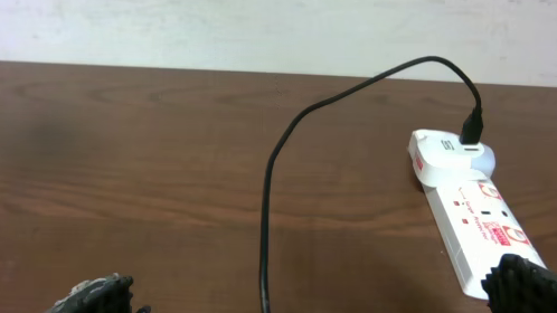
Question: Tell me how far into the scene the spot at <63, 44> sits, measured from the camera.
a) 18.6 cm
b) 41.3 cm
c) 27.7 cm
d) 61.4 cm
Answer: d

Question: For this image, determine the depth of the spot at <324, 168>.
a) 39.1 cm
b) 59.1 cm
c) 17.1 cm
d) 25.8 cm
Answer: a

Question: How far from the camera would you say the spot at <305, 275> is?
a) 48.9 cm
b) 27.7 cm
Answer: b

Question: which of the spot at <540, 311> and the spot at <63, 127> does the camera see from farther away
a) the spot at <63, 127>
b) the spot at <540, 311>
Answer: a

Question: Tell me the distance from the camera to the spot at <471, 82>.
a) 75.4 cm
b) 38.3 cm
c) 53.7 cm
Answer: c

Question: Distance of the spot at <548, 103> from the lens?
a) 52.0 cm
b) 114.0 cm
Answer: a

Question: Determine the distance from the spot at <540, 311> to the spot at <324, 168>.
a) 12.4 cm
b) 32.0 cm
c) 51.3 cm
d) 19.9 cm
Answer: b

